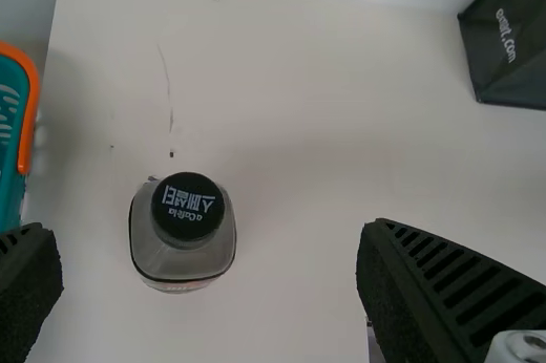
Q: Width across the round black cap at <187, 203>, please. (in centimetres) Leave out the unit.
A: 3.7
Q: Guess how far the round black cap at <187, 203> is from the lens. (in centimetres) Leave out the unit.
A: 21.4
